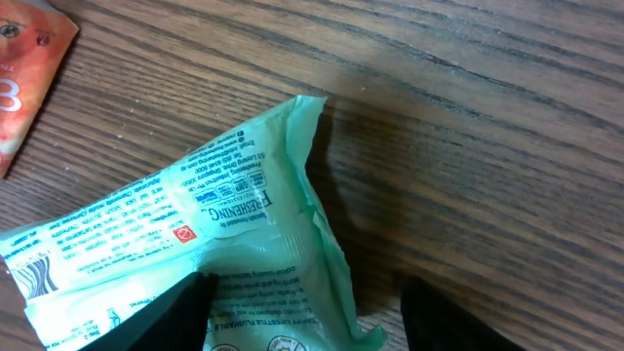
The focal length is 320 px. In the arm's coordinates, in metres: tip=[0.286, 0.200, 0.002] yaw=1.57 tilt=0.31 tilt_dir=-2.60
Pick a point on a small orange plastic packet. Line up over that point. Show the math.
Small orange plastic packet: at (37, 29)
Where the gripper would land: (308, 290)
Gap right in the image: about -0.087 m
Gap up in the image: about 0.079 m
Image right, in the arm's axes = (cos(yaw), sin(yaw)) = (cos(1.57), sin(1.57)) = (0.001, 1.000)
Image up, in the arm's axes = (-sin(yaw), cos(yaw)) = (-1.000, 0.001)
Move = gap right * image right + gap up * image up = -0.087 * (0.001, 1.000) + 0.079 * (-1.000, 0.001) = (-0.079, -0.087) m
Goal = tip + move = (0.286, 0.200) + (-0.079, -0.087) = (0.207, 0.113) m
Length of the move = sqrt((-0.079)^2 + (-0.087)^2) = 0.118 m
Lined up before the move (within 0.02 m)? 0.118 >= 0.02, so no
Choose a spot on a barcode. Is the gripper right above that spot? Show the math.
Barcode: at (31, 276)
Where the gripper would land: (308, 290)
Gap right in the image: about -0.087 m
Gap up in the image: about 0.002 m
Image right, in the arm's axes = (cos(yaw), sin(yaw)) = (cos(1.57), sin(1.57)) = (0.001, 1.000)
Image up, in the arm's axes = (-sin(yaw), cos(yaw)) = (-1.000, 0.001)
Move = gap right * image right + gap up * image up = -0.087 * (0.001, 1.000) + 0.002 * (-1.000, 0.001) = (-0.002, -0.087) m
Goal = tip + move = (0.286, 0.200) + (-0.002, -0.087) = (0.284, 0.113) m
Length of the move = sqrt((-0.002)^2 + (-0.087)^2) = 0.087 m
Lined up (within 0.02 m)? 0.087 >= 0.02, so no
